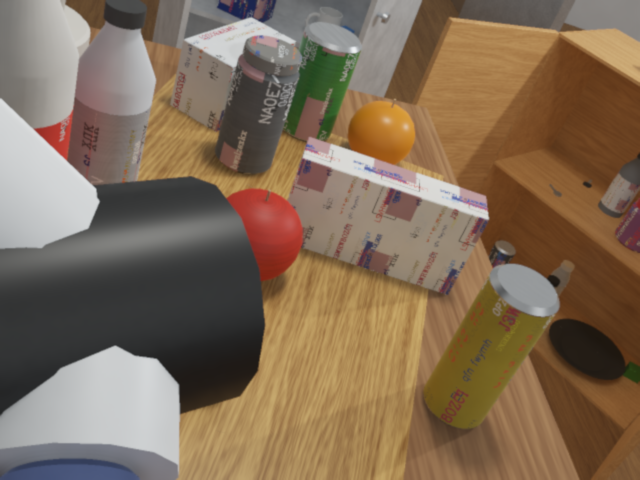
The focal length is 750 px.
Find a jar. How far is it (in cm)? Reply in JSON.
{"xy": [258, 104], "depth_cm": 71.9}
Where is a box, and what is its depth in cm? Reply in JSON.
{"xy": [385, 216], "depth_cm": 67.4}
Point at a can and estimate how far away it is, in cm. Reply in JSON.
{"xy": [321, 80], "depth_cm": 81.4}
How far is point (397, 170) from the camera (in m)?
0.68
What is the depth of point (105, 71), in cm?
55.9
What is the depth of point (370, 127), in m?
0.82
